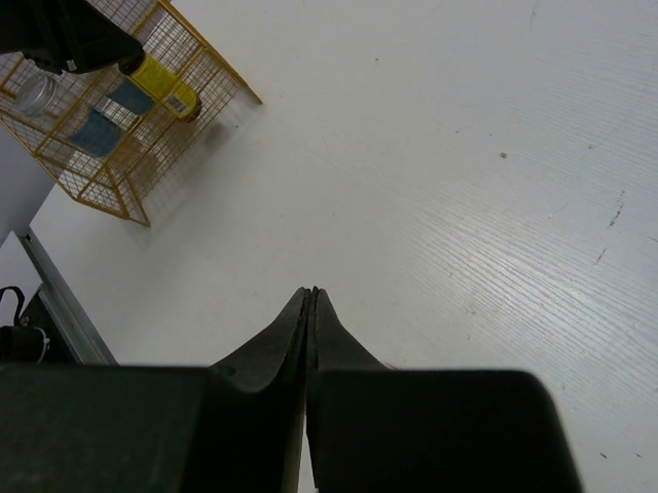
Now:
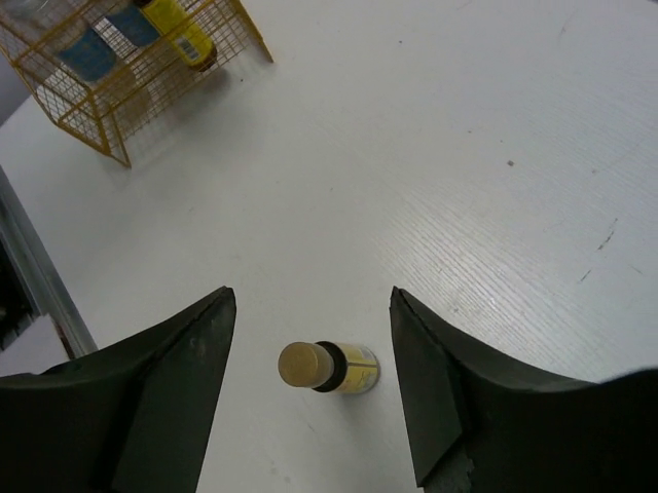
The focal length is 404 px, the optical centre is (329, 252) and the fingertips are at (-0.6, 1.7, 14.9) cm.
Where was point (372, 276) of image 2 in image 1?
[386, 292]
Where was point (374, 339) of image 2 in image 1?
[395, 354]
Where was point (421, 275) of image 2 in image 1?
[432, 283]
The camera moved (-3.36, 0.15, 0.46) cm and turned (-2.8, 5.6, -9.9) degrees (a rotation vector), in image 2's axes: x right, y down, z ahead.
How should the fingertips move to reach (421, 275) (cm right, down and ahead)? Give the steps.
In image 1: (432, 283)
Lens distortion: small
Without the rotation = (432, 283) rotated by (2.8, -5.6, 9.9) degrees = (386, 276)
Disparity in x = 386 − 421 = -35 px
Pixels from centre = 386 − 329 = 57 px
Depth = (focal length × move right − pixels from centre × move ahead) ÷ disparity = (404 × (-3.36) − 57 × 0.46) ÷ (-35) = (-1357.44 − 26.22) ÷ (-35) = -1383.66 ÷ (-35) = 39.5 cm
Right of the camera = (x − centre x) × depth ÷ focal length = (421 − 329) × 39.5 ÷ 404 = 9.0 cm
Down from the camera = (y − centre y) × depth ÷ focal length = (275 − 252) × 39.5 ÷ 404 = 2.2 cm
Offset = (right, down, depth) − fingertips = (9.0, 2.2, 39.5) − (-0.6, 1.7, 14.9) = (9.6, 0.5, 24.6) cm
Between the fingers? no
